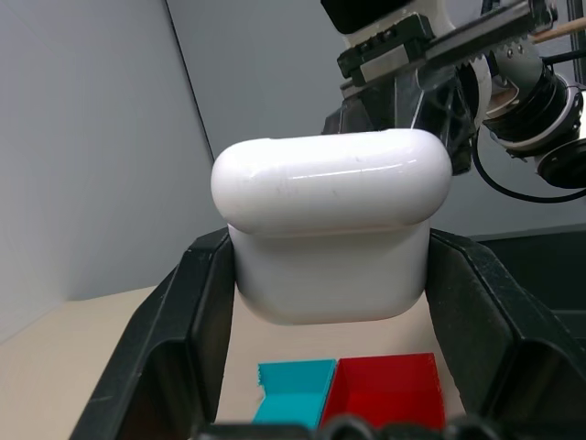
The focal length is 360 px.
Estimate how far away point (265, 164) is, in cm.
7.1
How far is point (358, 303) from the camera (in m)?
0.09
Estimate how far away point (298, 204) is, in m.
0.07
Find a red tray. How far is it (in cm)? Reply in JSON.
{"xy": [371, 399], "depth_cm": 26.3}
